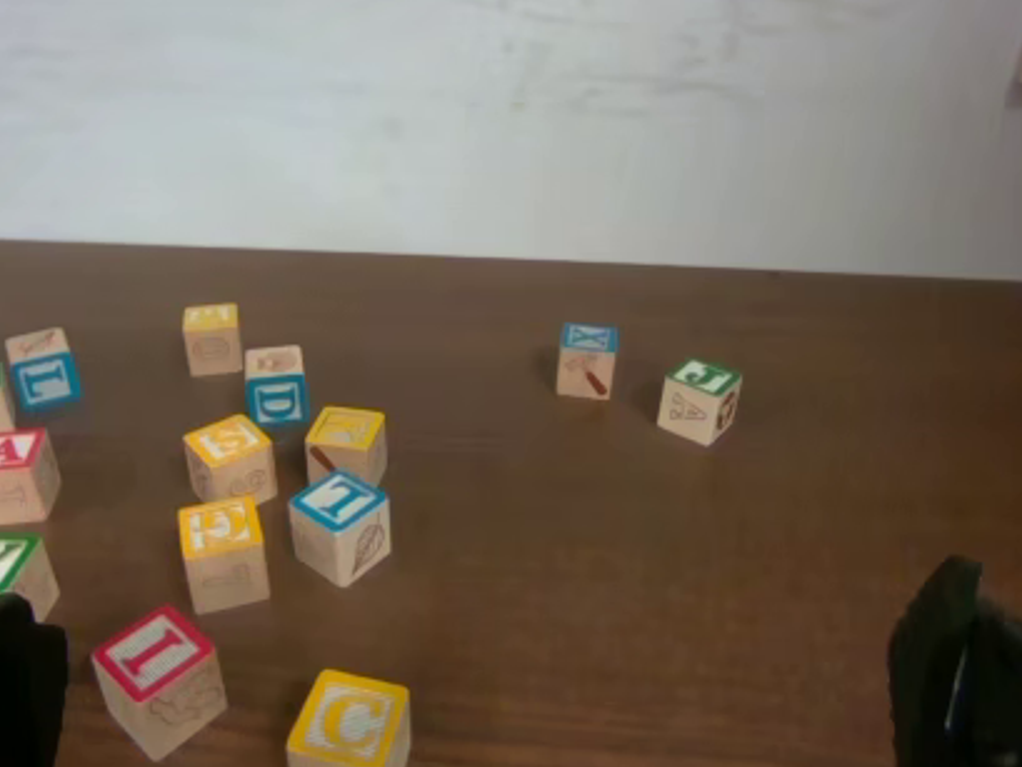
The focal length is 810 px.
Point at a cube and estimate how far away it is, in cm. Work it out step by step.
Location: (158, 668)
Edges: (128, 630), (196, 732)
Span in the image = sqrt((196 - 128)**2 + (732 - 630)**2) = 123 px
True span ~ 4.1 cm
Distance from the camera = focal length * true span / span in the image = 810 * 4.1 / 123 = 27.0 cm
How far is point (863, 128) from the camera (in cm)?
55.4
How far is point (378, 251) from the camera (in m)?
0.632
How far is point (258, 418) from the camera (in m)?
0.423
